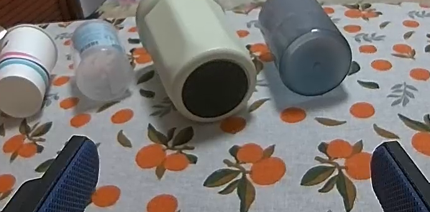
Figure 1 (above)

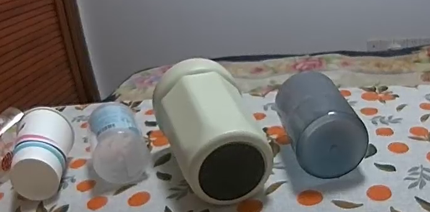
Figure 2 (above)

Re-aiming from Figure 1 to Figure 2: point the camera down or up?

up

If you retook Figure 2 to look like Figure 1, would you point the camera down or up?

down

